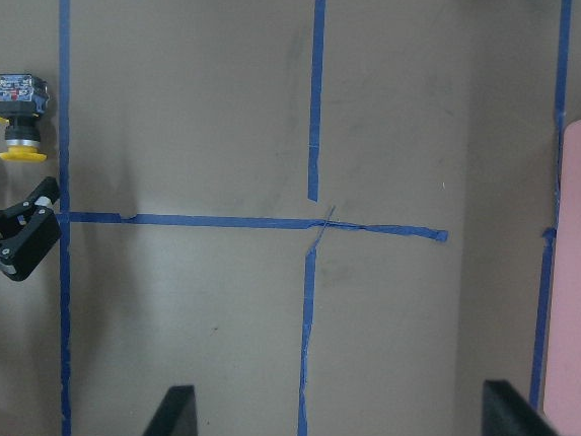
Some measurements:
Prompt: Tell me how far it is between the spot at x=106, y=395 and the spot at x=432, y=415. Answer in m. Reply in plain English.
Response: The real-world distance between the spot at x=106, y=395 and the spot at x=432, y=415 is approximately 0.331 m.

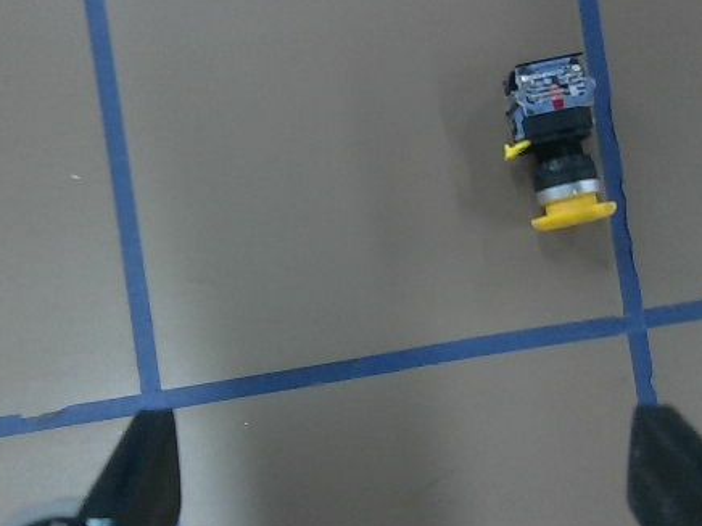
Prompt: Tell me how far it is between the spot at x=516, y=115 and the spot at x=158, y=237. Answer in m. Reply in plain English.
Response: The real-world distance between the spot at x=516, y=115 and the spot at x=158, y=237 is approximately 0.181 m.

